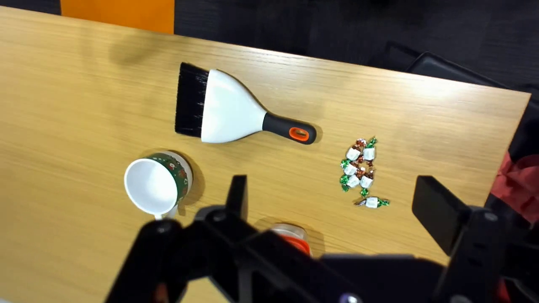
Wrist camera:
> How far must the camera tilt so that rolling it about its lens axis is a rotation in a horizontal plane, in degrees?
22
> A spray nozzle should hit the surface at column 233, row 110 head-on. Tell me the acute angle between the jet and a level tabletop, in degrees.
89
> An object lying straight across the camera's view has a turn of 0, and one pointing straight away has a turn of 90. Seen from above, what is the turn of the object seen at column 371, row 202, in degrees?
3
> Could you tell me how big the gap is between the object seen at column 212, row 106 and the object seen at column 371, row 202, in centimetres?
14.8
